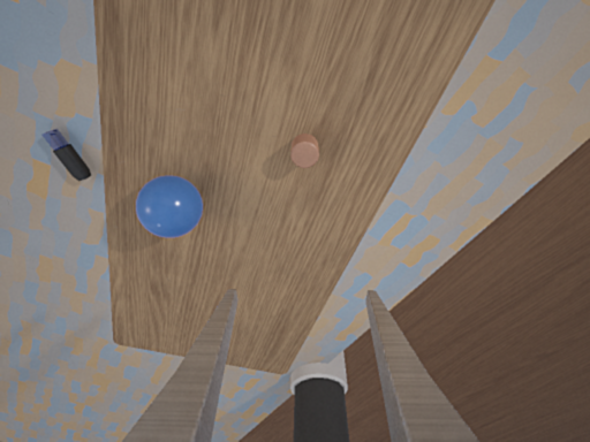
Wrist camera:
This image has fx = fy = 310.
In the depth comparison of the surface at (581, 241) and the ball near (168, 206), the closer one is the ball near (168, 206).
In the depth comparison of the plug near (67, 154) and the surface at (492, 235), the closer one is the plug near (67, 154).
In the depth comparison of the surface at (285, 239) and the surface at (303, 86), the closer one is the surface at (303, 86).
